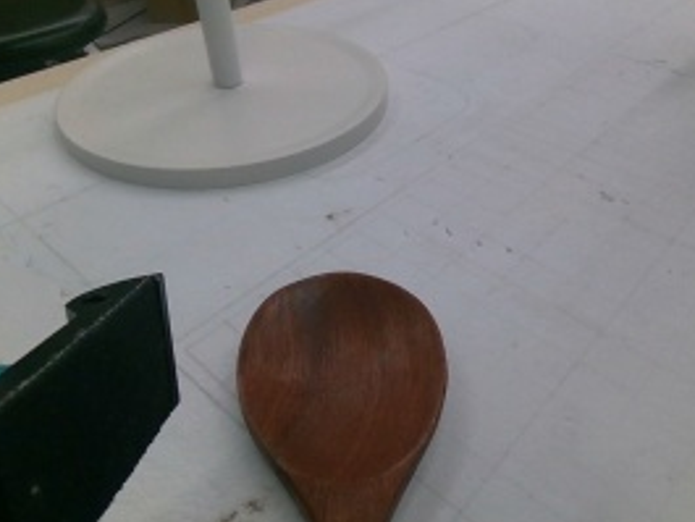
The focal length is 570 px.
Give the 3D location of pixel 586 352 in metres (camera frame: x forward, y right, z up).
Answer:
(0.217, 0.094, -0.036)

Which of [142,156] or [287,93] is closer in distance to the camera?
[142,156]

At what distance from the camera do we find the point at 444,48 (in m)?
0.448

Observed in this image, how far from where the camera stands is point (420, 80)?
0.405 metres

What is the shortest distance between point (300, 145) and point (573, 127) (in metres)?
0.171

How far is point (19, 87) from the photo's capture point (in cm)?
40.6

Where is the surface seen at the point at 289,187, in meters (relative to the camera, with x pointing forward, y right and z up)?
(0.308, -0.030, 0.039)

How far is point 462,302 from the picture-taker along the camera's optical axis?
0.240 m

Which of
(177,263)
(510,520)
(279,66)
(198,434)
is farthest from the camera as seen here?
(279,66)

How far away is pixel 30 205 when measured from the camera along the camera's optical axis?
11.87 inches

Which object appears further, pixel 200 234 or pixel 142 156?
pixel 142 156

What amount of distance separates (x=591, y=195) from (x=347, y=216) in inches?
5.14

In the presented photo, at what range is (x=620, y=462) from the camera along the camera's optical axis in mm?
182

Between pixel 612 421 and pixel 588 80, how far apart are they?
29.1cm

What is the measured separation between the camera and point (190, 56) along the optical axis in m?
0.415

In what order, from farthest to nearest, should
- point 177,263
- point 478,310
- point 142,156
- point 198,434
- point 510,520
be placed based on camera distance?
point 142,156
point 177,263
point 478,310
point 198,434
point 510,520

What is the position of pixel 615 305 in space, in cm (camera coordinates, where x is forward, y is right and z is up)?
(23.5, 11.5, -1.9)

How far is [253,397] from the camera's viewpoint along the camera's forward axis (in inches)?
7.58

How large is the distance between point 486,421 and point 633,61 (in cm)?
35.3

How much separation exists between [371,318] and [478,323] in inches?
1.82

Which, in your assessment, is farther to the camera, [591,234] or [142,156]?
[142,156]

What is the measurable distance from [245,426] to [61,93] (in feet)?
0.929

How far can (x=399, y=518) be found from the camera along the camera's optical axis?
6.80 inches
